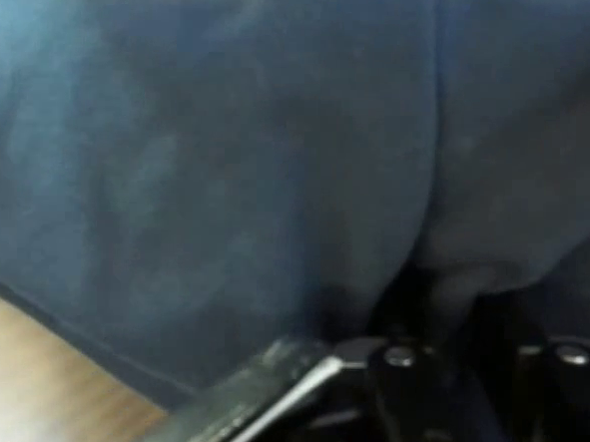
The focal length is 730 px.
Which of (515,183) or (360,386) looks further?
(515,183)

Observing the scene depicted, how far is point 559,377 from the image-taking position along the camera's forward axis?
0.110 meters

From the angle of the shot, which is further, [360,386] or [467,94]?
[467,94]

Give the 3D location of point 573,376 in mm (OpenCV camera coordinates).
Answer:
(43, 24, 110)

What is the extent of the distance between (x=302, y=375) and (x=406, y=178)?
4.5 cm

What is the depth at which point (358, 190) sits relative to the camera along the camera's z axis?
142 millimetres

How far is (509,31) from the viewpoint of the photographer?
0.137 meters

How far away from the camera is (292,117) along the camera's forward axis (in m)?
0.143

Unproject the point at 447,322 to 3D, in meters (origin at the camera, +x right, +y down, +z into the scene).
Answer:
(0.031, 0.020, 0.145)

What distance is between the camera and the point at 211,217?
0.479 feet

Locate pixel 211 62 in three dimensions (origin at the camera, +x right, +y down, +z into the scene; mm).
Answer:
(-16, -30, 143)

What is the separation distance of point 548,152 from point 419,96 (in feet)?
0.090

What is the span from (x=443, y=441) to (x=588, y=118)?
7.5cm

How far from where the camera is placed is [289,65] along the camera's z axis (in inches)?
5.59

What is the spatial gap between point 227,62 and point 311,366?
62 mm

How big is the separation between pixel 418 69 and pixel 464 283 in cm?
4.3

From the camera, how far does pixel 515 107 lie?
5.45 inches

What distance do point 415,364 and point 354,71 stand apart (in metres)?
0.057

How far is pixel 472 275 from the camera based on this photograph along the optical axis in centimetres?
14.3

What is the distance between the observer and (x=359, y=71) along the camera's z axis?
0.456 ft
